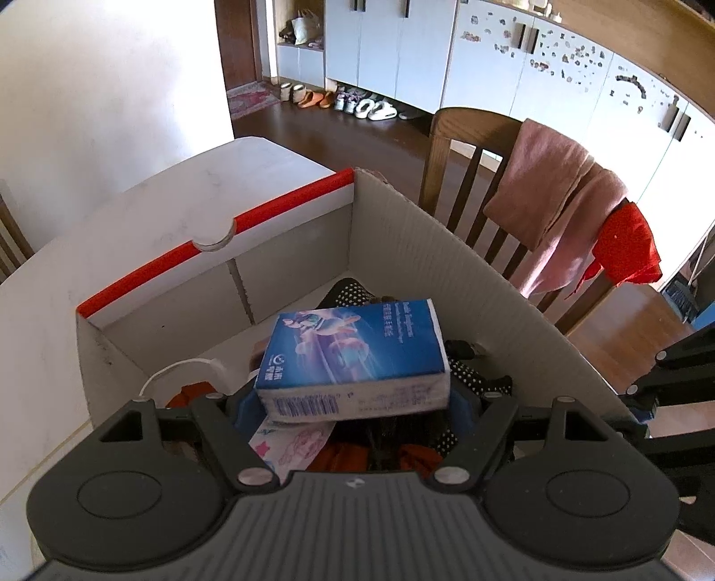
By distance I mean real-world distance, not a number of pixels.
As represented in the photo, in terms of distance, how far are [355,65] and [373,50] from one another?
198 millimetres

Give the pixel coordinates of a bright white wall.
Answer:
(103,80)

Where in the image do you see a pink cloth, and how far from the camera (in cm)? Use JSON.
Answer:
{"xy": [549, 196], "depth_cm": 46.7}

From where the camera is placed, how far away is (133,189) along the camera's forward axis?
37.6cm

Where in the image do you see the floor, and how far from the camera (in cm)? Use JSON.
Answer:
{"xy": [339, 133], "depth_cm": 191.4}

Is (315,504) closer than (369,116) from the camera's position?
Yes

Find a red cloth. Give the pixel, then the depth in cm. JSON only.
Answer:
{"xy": [626, 246], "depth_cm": 36.9}

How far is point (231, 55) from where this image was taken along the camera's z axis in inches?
83.22

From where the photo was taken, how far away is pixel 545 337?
0.493 ft

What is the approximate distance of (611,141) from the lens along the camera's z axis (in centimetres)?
106.7

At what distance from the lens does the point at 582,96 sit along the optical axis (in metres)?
1.04

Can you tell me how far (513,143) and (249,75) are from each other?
9.221ft

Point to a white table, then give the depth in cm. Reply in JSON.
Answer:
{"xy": [148, 209], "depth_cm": 35.0}

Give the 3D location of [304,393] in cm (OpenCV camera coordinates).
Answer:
(-1.7, 3.3, 11.1)

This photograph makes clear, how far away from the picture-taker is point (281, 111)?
213.2cm

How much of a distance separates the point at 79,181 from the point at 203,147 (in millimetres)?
482

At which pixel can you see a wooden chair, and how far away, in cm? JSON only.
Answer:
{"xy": [435, 167], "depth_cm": 60.4}

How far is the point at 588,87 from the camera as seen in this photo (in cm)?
99.2

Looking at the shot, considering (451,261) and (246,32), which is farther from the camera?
(246,32)

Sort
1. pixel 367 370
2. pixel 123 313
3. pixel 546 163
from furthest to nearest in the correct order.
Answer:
pixel 546 163, pixel 123 313, pixel 367 370

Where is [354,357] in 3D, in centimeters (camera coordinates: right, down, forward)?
(0.0, 2.1, 11.7)

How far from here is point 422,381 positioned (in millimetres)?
107

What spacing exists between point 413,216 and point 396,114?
7.057 feet
